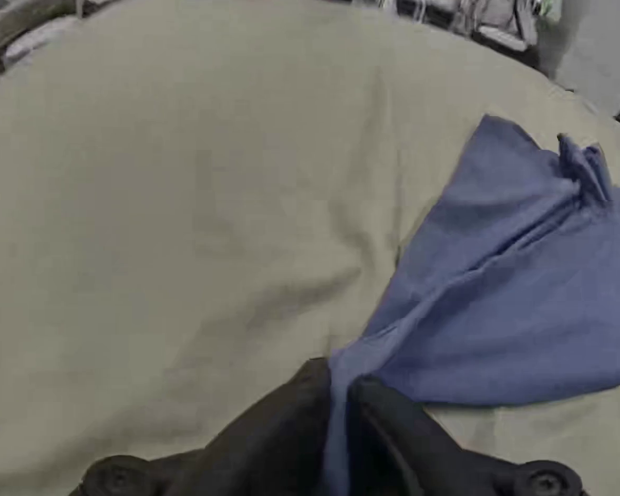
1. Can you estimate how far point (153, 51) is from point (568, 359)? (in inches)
Roughly 24.5 inches.
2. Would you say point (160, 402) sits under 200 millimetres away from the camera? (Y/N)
Y
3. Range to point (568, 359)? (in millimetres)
Roughly 143 millimetres.
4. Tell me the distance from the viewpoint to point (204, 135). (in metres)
Roughly 0.250 metres.
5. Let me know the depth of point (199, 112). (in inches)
I'd say 10.7 inches.
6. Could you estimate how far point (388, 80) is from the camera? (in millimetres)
370 millimetres from the camera.
